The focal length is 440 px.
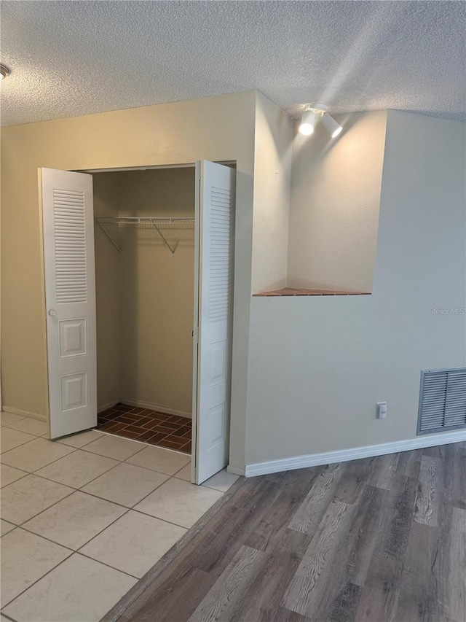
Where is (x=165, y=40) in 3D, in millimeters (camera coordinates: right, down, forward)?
(-304, -1219, 1988)

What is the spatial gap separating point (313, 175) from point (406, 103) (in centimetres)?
72

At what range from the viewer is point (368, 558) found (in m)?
2.15

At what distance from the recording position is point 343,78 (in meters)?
2.35

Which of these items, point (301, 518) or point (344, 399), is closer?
point (301, 518)

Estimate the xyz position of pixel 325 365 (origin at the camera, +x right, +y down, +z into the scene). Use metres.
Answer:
(0.63, 0.37, 3.00)

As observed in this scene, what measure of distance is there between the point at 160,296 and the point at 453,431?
2.64m

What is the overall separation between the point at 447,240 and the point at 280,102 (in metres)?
1.54

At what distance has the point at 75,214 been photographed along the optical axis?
3.29 m

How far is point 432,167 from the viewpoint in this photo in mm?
3080

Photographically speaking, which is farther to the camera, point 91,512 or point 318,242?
point 318,242

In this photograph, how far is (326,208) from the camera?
10.2 feet

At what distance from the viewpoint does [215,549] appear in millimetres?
2182

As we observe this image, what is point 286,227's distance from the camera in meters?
3.21

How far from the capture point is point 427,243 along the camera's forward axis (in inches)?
124

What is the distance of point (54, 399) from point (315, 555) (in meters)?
2.15

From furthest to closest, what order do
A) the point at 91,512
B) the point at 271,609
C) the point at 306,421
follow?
the point at 306,421 > the point at 91,512 > the point at 271,609

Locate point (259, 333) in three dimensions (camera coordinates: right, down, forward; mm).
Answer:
(169, 144, 2805)

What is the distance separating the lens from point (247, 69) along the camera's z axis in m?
2.28

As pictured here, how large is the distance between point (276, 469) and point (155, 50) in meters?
2.53

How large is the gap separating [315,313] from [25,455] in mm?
2254

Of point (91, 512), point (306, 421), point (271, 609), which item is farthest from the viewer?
point (306, 421)

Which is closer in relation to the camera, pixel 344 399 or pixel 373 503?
pixel 373 503
